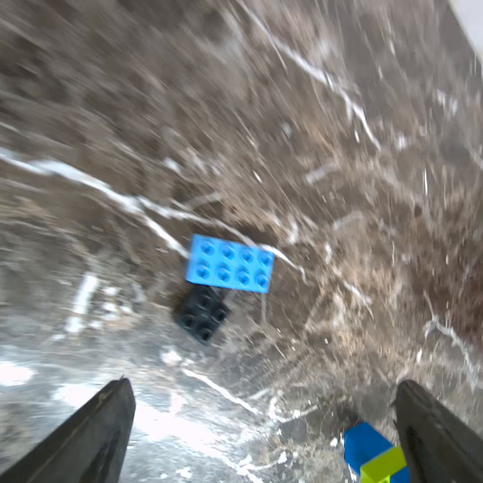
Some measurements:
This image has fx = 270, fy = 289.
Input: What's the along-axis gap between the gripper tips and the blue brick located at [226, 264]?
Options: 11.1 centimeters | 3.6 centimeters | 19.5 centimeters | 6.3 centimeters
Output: 11.1 centimeters
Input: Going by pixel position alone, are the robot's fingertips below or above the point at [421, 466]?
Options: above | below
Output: above
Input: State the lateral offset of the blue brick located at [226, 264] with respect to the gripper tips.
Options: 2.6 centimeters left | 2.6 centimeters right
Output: 2.6 centimeters left
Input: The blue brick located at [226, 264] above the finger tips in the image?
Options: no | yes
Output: yes
